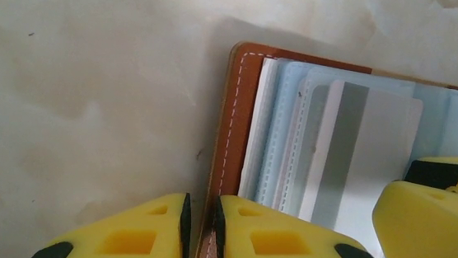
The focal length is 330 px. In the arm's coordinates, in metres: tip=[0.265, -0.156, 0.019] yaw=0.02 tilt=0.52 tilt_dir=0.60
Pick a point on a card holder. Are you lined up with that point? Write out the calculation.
Card holder: pixel (233, 130)
Going straight down, the gripper lands at: (202, 208)
Offset right in the image ≈ 0.010 m
Offset up in the image ≈ 0.023 m
Image right, in the arm's axes = (cos(yaw), sin(yaw)) = (cos(0.02), sin(0.02)) = (1.000, 0.020)
Image up, in the arm's axes = (-sin(yaw), cos(yaw)) = (-0.020, 1.000)
Move = offset right × image right + offset up × image up = 0.010 × (1.000, 0.020) + 0.023 × (-0.020, 1.000) = (0.010, 0.023) m
Target = tip + move = (0.265, -0.156) + (0.010, 0.023) = (0.275, -0.133) m
Length of the move = √(0.010² + 0.023²) = 0.025 m
Lined up (within 0.02 m)? 0.025 ≥ 0.02, so no
